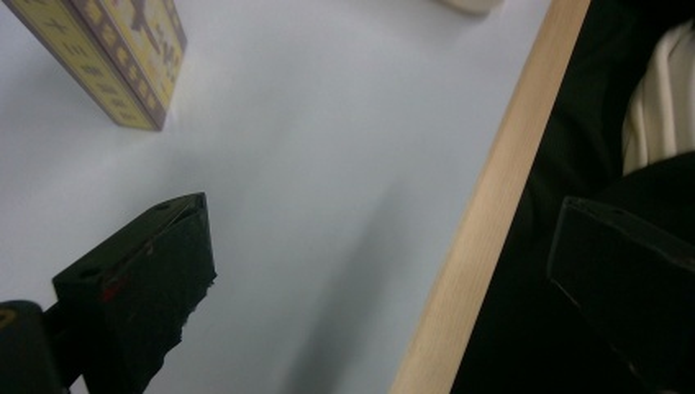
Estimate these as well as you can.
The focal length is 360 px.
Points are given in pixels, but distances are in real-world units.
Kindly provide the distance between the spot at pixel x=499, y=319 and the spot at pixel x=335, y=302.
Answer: About 11.1 centimetres, straight-line.
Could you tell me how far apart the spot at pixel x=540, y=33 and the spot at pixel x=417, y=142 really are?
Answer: Just about 15.0 centimetres.
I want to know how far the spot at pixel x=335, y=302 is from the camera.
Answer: About 17.3 centimetres.
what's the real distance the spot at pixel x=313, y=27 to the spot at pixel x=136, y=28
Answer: That's roughly 10.4 centimetres.
